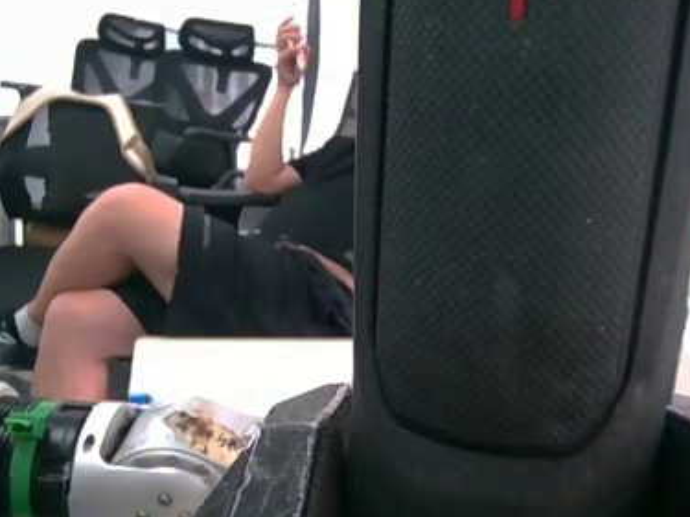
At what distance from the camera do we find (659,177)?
0.196ft

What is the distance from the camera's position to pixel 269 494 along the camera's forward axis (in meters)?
0.07

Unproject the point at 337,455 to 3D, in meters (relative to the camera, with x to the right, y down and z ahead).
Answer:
(-0.001, 0.021, 0.078)

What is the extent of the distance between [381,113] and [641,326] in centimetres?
3.0

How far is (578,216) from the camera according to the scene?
0.06 metres

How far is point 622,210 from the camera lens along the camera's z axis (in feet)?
0.20

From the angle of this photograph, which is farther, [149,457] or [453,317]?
[149,457]

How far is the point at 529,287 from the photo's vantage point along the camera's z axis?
6.2 centimetres

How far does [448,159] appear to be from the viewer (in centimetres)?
6.2

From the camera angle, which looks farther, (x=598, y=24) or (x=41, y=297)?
(x=41, y=297)

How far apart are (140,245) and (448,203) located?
1.37 meters

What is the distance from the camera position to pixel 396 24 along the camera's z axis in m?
0.06

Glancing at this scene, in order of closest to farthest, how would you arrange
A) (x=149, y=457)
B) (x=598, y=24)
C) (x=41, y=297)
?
1. (x=598, y=24)
2. (x=149, y=457)
3. (x=41, y=297)

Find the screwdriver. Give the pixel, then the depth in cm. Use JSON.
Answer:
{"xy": [532, 256], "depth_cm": 6.1}

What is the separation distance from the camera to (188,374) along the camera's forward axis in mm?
589

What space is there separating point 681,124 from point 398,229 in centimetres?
2.6

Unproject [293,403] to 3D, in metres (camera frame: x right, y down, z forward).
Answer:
(-0.006, 0.017, 0.086)
